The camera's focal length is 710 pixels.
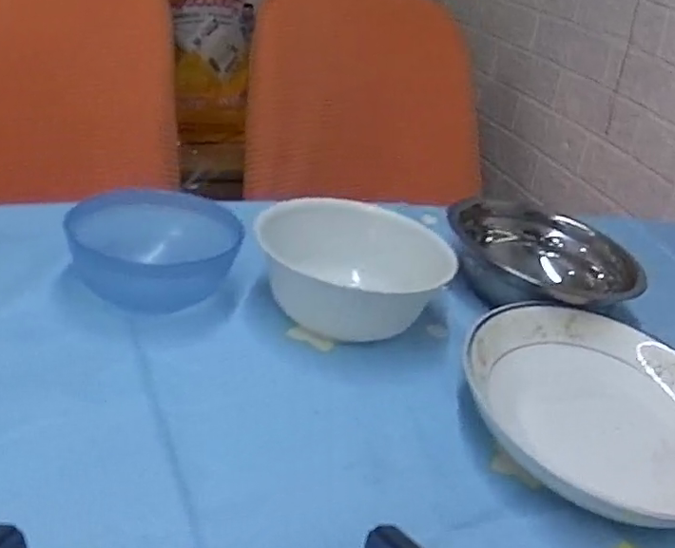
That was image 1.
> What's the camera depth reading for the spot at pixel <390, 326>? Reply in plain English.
0.373 m or so.
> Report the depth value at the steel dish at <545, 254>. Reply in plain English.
It's roughly 0.497 m from the lens.
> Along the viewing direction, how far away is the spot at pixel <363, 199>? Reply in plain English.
1.021 m, roughly.
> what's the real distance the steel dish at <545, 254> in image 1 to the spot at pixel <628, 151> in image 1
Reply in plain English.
roughly 0.552 m
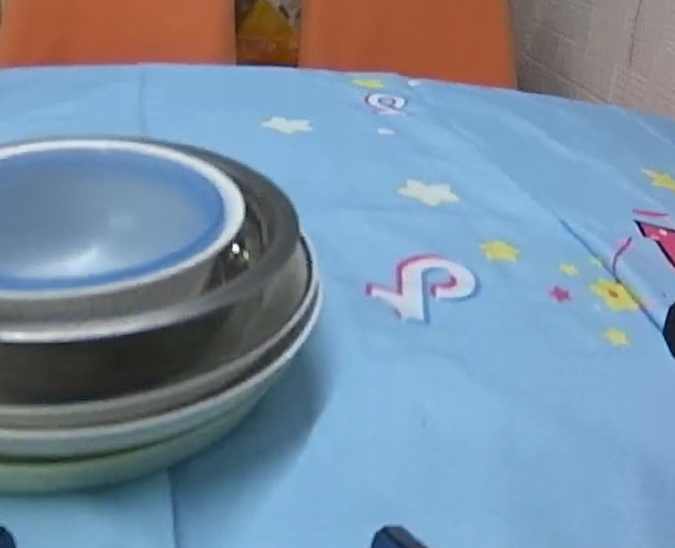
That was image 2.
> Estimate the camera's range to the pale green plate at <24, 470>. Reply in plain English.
Roughly 0.168 m.
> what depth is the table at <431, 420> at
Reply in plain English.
0.241 m, roughly.
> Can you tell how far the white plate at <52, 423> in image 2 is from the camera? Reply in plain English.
It's roughly 0.162 m from the lens.
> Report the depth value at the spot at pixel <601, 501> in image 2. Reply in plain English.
About 0.218 m.
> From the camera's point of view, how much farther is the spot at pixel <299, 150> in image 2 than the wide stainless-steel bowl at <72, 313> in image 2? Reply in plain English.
0.294 m.
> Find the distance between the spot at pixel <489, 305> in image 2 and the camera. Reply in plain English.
It's 0.316 m away.
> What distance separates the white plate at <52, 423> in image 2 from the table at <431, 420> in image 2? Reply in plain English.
Straight line: 0.131 m.
